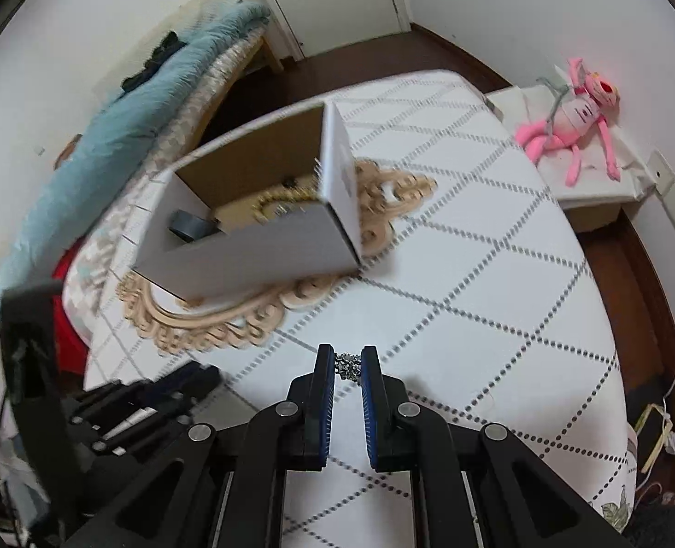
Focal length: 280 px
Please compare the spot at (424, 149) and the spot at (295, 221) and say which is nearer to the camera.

The spot at (295, 221)

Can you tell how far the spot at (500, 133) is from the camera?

Roughly 219 mm

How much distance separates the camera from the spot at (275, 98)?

Roughly 1462 mm

